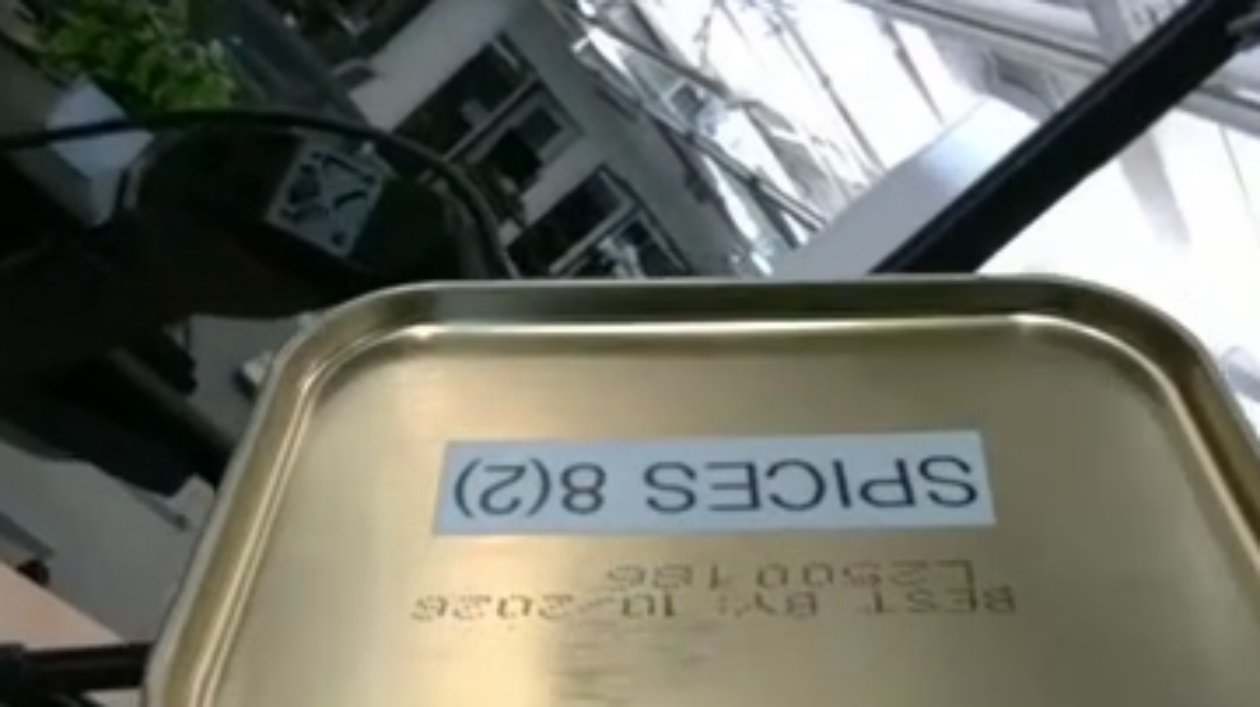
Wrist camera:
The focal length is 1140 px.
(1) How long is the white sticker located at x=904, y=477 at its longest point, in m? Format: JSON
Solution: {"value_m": 0.037}
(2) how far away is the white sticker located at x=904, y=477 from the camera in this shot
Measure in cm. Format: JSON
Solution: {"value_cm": 7.6}
